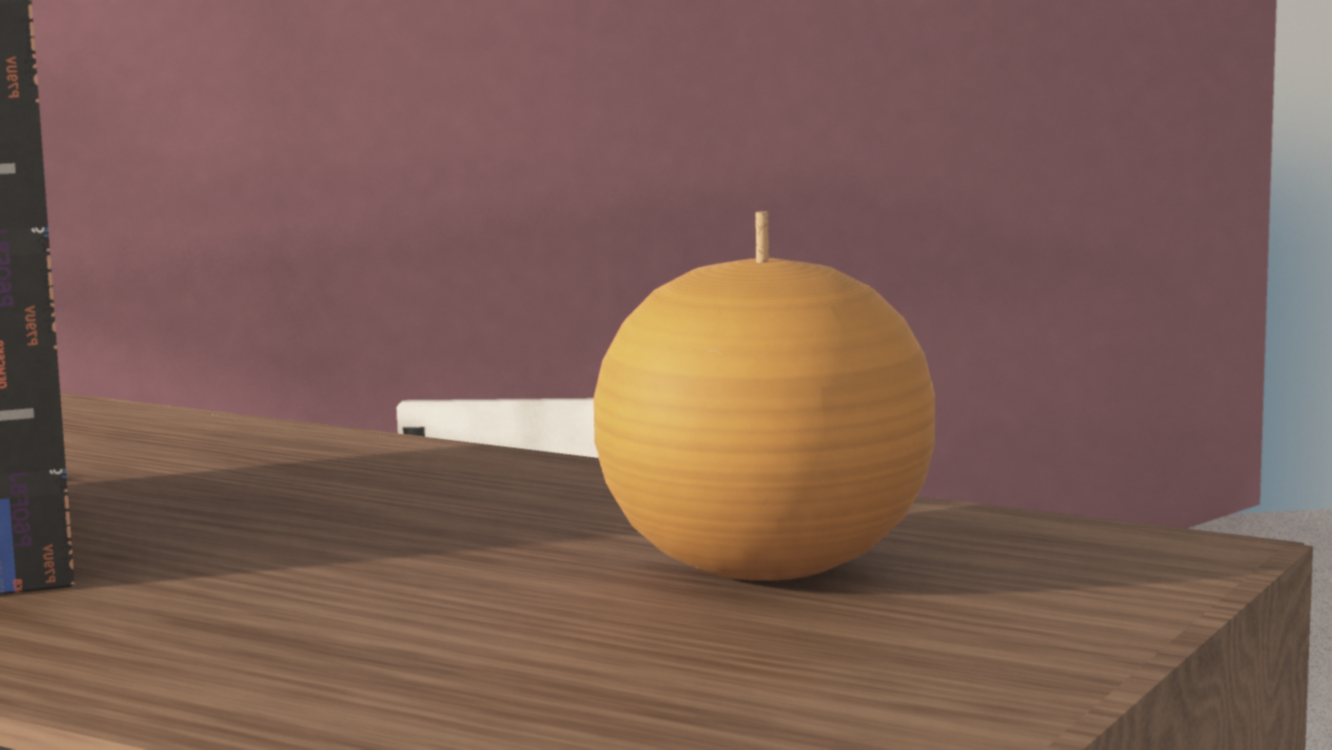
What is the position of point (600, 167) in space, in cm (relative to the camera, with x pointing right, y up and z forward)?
(-11.5, 36.8, 390.5)

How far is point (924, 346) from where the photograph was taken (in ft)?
14.98

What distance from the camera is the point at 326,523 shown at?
1.669 ft

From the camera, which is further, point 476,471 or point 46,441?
point 476,471

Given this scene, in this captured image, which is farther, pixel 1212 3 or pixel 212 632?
pixel 1212 3

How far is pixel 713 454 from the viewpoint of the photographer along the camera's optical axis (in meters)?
0.43

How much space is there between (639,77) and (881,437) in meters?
3.55

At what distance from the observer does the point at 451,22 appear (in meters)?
3.64

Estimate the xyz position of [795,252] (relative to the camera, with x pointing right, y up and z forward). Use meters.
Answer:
(0.251, 0.237, 4.270)

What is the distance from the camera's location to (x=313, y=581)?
1.519 ft

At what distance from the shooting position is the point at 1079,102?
4.81m

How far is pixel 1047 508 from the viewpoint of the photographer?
4.93 metres

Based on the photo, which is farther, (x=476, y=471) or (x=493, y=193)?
(x=493, y=193)

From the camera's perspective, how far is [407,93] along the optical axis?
141.83 inches

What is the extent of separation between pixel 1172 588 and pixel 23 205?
244 millimetres

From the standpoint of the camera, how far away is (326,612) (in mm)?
441

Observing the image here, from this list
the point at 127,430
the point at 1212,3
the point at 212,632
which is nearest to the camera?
the point at 212,632

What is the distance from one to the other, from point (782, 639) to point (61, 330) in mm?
2965

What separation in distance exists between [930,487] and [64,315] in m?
2.04

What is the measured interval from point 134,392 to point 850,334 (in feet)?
9.91

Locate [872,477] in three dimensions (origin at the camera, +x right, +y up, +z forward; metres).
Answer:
(0.040, -0.020, 0.431)

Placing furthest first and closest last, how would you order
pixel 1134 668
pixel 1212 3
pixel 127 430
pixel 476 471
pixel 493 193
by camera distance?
pixel 1212 3
pixel 493 193
pixel 127 430
pixel 476 471
pixel 1134 668

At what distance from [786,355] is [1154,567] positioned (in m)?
0.10
